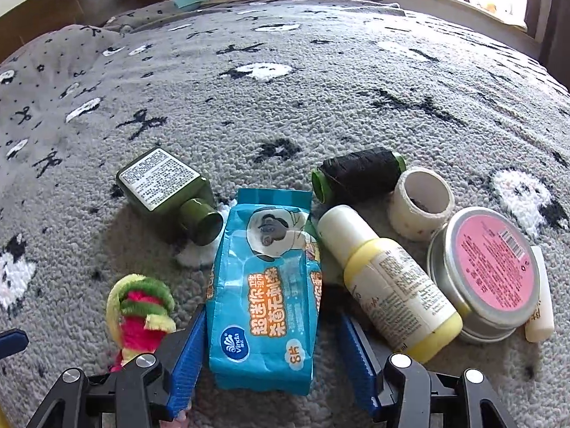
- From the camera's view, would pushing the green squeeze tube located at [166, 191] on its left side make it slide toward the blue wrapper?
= yes
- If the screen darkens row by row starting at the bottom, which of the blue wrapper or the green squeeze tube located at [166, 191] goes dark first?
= the blue wrapper
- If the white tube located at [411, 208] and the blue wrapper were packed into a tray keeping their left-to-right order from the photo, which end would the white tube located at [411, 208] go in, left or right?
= right
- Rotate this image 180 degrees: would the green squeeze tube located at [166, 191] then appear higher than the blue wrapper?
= no
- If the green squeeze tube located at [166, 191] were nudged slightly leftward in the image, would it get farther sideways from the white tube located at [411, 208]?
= yes
